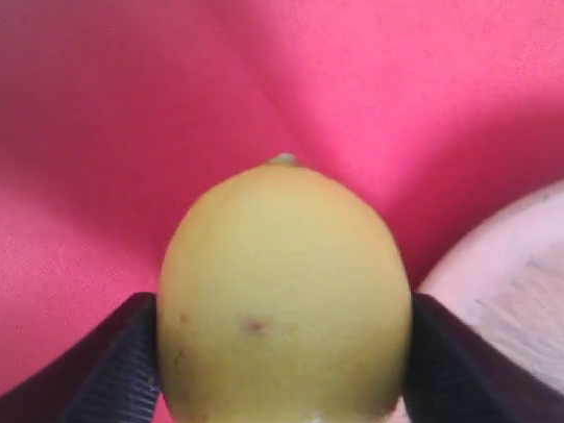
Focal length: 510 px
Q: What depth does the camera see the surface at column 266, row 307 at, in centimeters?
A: 9.2 centimeters
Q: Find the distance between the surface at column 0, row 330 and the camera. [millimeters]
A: 137 millimeters
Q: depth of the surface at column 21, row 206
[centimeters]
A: 13.6 centimeters
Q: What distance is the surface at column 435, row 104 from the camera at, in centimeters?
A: 13.8 centimeters
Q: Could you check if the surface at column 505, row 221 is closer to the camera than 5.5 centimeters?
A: Nope
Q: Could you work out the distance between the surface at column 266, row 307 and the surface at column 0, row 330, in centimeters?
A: 8.5 centimeters
